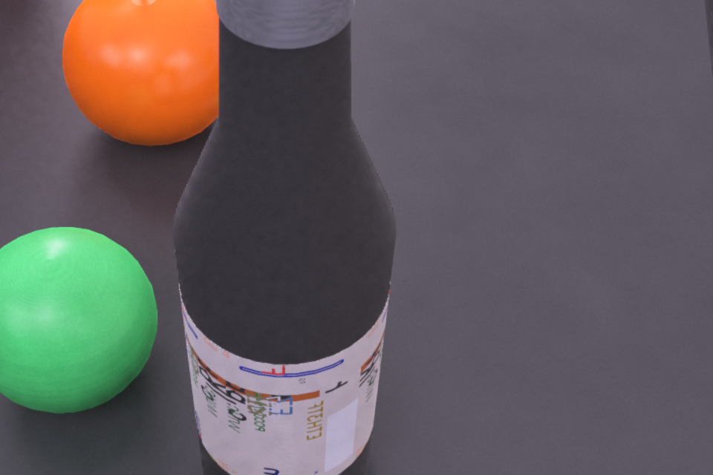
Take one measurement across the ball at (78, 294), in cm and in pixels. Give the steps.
Actual size ≈ 6.4 cm
Opposite edges: (78, 228), (78, 410)
Apparent size = 410 − 228 = 182 px
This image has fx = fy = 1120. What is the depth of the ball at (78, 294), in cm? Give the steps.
Distance from the camera = focal length × actual size / apparent size = 1120 × 6.4 / 182 = 39.4 cm
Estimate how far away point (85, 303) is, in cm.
37.5
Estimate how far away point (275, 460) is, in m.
0.344
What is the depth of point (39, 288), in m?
0.373
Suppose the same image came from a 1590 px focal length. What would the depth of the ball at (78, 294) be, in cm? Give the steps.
Distance from the camera = focal length × actual size / apparent size = 1590 × 6.4 / 182 = 55.9 cm
